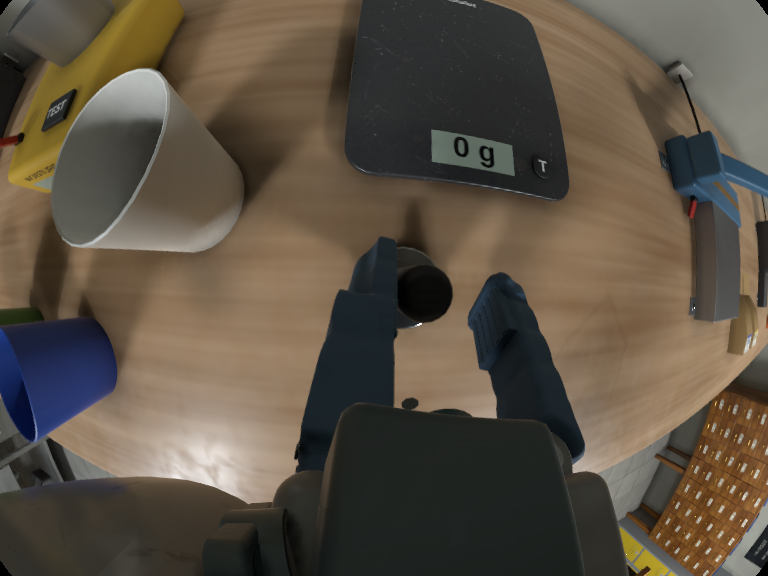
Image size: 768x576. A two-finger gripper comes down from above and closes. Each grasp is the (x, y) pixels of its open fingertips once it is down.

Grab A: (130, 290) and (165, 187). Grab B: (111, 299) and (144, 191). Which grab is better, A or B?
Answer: B

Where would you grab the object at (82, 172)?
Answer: [[132, 270], [210, 99]]

